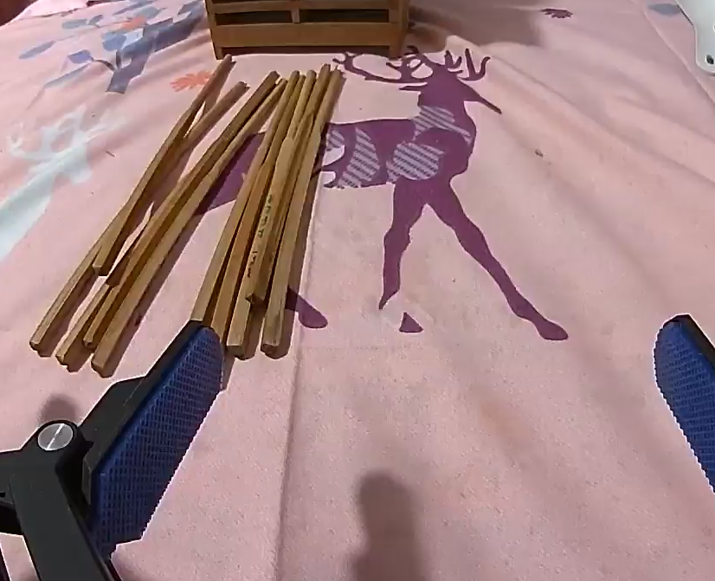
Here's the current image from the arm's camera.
**Question:** Find the real distance, not the image one, between the spot at pixel x=553, y=490 and the spot at pixel x=537, y=200.
[A] 3 cm [B] 13 cm [C] 6 cm [D] 27 cm
**Answer:** B

**Question:** Which of these two is further from the camera: the spot at pixel x=588, y=146, the spot at pixel x=231, y=462?
[A] the spot at pixel x=231, y=462 [B] the spot at pixel x=588, y=146
**Answer:** B

**Question:** what is distance of the spot at pixel x=9, y=218 to the camera
[A] 25 cm [B] 14 cm
**Answer:** A

**Question:** How far off is the spot at pixel x=454, y=109 from the spot at pixel x=302, y=444?
[A] 39 cm [B] 28 cm [C] 20 cm [D] 56 cm
**Answer:** C

**Question:** Which is more close to camera, the spot at pixel x=454, y=109 or the spot at pixel x=537, y=200?
[A] the spot at pixel x=454, y=109 [B] the spot at pixel x=537, y=200
**Answer:** B

**Question:** What distance is there between the spot at pixel x=231, y=462 and the spot at pixel x=9, y=218?
[A] 20 cm [B] 30 cm
**Answer:** A

**Question:** At what distance from the camera does the spot at pixel x=302, y=444 appear?
[A] 4 cm [B] 8 cm [C] 16 cm [D] 32 cm
**Answer:** C

**Question:** how about the spot at pixel x=553, y=490, is it farther than 30 cm from the camera
[A] No [B] Yes
**Answer:** A

